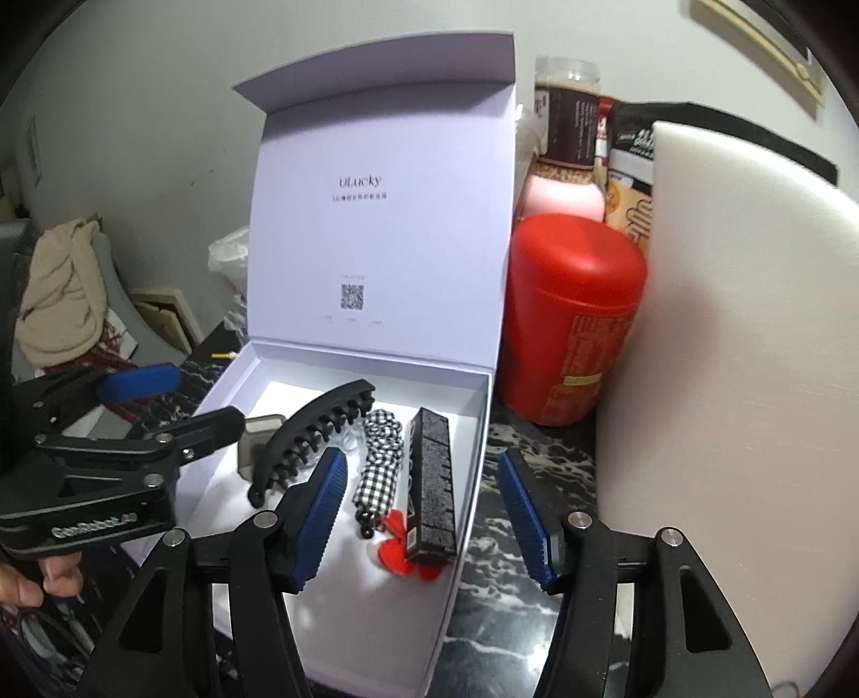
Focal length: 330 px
Which way the upright lid moves to reach the red plastic canister, left or right in the image: right.
To place the red plastic canister at the slim black printed carton located at (432, 484), the robot would have to move it horizontally to the left in the image.
The answer for where the upright lid is vertically in the image relative to the slim black printed carton located at (432, 484) is up.
In camera directions, the red plastic canister located at (571, 317) must be moved to the dark marbled worktop located at (488, 525) by 4.4 cm left, 14.3 cm down and 2.6 cm forward.
